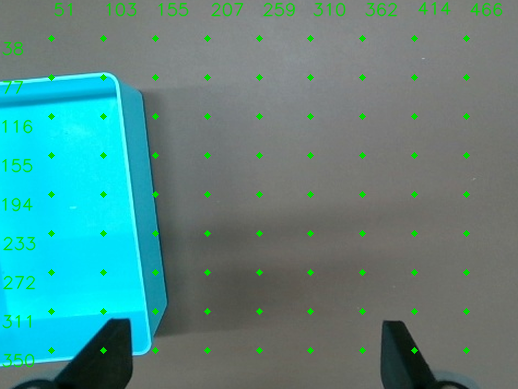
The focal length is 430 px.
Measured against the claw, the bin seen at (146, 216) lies left.
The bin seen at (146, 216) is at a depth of forty-one centimetres.
